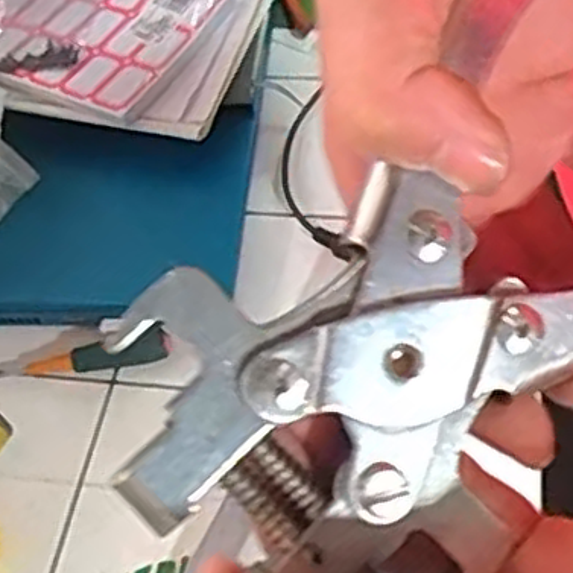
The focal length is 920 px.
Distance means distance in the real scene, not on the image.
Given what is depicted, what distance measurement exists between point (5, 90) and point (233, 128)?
0.14 meters

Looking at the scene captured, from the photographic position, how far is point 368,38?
15.9 cm

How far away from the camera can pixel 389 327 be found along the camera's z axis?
6.70 inches

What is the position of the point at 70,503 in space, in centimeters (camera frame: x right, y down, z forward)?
(-10.3, 10.3, 46.0)

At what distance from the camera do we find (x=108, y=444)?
1.565 feet

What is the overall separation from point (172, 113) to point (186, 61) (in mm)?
38

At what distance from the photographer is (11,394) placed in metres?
0.50

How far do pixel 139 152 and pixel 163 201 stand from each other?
0.108 feet

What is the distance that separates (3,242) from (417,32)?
1.338 feet

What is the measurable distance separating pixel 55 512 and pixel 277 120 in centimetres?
26.6

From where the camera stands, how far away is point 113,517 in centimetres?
45.7

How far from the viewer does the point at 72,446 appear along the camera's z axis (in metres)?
0.48

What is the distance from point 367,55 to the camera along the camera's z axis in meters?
0.16

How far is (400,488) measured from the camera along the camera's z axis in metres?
0.17

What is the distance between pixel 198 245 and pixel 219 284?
1.05 inches

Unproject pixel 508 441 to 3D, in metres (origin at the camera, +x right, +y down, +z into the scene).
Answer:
(0.044, 0.030, 0.184)

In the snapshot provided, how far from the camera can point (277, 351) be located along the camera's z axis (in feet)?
0.55

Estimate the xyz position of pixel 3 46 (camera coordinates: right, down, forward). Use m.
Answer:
(-0.172, -0.147, 0.558)
